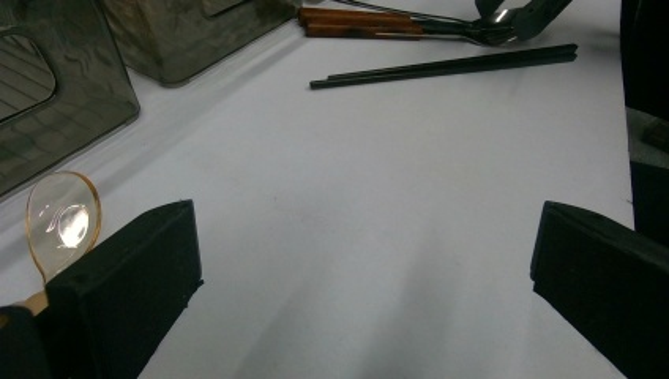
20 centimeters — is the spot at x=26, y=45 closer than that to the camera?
yes
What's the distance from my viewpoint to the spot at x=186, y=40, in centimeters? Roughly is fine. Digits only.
20
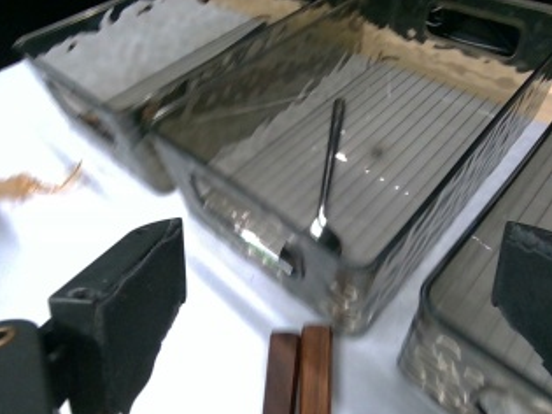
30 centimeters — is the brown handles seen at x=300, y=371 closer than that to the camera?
yes
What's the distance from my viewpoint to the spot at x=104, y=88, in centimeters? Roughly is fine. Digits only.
37
